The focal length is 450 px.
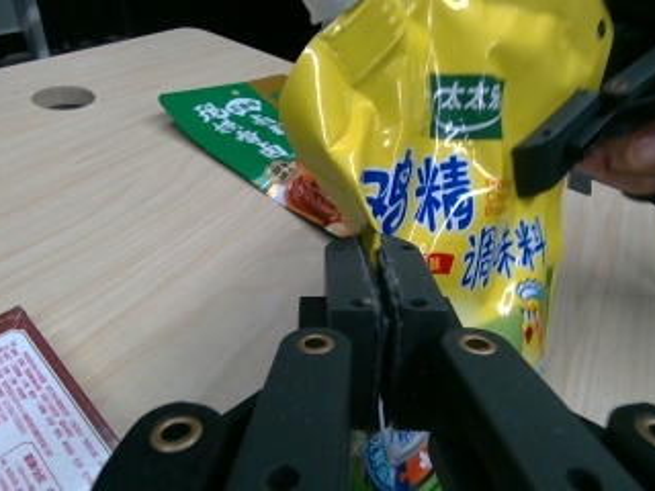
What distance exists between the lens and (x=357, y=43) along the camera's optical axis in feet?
0.339

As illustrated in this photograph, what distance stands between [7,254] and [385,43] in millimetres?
253

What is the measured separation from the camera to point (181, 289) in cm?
25.4

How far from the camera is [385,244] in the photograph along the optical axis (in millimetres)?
99

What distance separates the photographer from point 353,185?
0.328 feet

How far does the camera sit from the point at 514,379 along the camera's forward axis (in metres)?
0.062

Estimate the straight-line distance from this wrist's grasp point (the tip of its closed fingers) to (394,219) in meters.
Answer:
0.016

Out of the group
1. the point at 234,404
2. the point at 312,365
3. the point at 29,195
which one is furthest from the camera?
the point at 29,195

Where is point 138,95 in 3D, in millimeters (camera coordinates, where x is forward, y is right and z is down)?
(421, -180, -143)

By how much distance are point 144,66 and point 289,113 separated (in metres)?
0.440

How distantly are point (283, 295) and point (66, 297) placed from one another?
0.117 metres

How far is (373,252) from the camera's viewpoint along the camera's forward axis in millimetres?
104

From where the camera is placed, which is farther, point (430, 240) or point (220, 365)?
point (220, 365)

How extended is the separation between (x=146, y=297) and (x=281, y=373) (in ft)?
0.679

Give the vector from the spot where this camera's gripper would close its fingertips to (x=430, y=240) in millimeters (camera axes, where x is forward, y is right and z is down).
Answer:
(13, 19, -9)

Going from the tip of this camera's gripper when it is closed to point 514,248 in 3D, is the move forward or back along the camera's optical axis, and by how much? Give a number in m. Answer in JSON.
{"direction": "forward", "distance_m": 0.046}

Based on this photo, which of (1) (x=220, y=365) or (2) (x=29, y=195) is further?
(2) (x=29, y=195)

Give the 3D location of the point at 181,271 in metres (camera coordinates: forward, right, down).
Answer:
(0.265, -0.087, 0.015)

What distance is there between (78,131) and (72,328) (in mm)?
202

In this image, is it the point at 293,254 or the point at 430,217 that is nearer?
the point at 430,217

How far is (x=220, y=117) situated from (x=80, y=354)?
0.247m

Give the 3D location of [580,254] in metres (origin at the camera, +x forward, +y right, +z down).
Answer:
(0.341, 0.196, 0.007)

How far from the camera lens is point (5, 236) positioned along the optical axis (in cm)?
26.4

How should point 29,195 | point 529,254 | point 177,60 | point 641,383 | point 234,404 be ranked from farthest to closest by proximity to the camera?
point 177,60 → point 29,195 → point 641,383 → point 234,404 → point 529,254

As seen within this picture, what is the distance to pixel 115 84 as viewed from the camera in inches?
16.91

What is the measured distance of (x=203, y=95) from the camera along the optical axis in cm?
41.5

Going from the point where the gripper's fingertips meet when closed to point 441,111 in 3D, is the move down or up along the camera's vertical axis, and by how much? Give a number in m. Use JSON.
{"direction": "up", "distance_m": 0.045}
